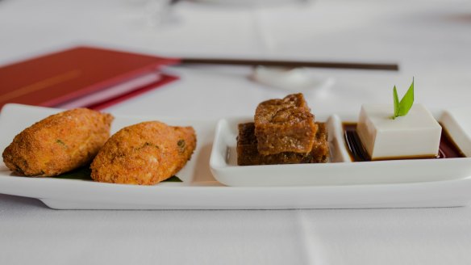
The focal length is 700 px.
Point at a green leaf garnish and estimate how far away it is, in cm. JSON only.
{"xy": [86, 174], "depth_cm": 43.3}
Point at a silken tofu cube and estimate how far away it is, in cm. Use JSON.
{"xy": [398, 132], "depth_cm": 42.1}
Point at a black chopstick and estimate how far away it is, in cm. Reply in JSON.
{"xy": [293, 63], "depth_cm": 60.9}
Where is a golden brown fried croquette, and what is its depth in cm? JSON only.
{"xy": [143, 153], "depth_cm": 42.2}
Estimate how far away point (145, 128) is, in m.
0.44
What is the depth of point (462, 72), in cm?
64.4
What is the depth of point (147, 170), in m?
0.42
